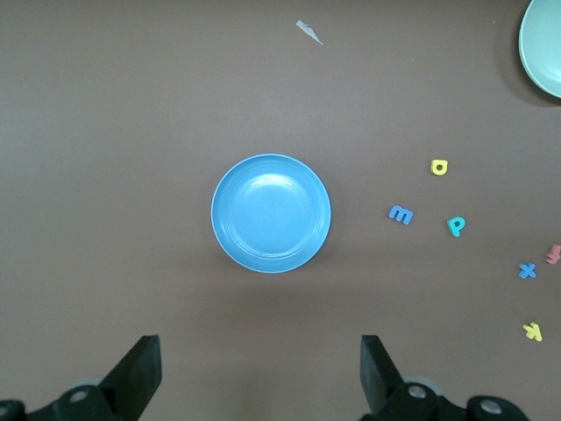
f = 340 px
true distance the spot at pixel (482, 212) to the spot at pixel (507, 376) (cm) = 30.1
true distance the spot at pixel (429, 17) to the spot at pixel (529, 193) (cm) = 33.5
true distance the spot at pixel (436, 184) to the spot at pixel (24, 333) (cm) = 78.8
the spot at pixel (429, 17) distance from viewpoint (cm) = 54.1
